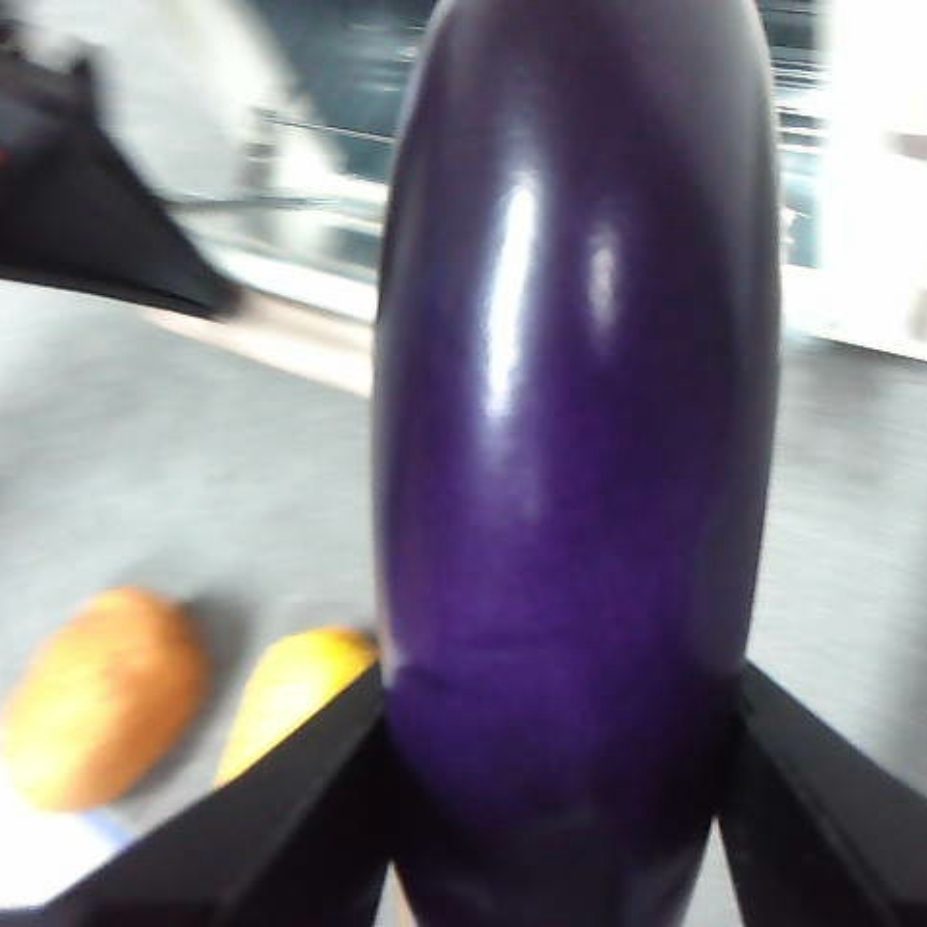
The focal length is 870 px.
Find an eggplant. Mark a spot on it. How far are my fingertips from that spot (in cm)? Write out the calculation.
Where the fingertips would meet: pixel (561, 669), depth ≈ 12.3 cm
Eggplant: pixel (580, 319), depth ≈ 7.1 cm
Ahead = object depth − fingertip depth = 7.1 − 12.3 = -5.2 cm
Right of the fingertips ≈ 0.1 cm
Down from the fingertips ≈ -4.1 cm
Total distance = √(ahead² + right² + down²) = √((-5.2)² + 0.1² + (-4.1)²) = 6.6 cm
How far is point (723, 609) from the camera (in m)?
0.08
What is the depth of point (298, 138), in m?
0.43
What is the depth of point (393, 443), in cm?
8.2
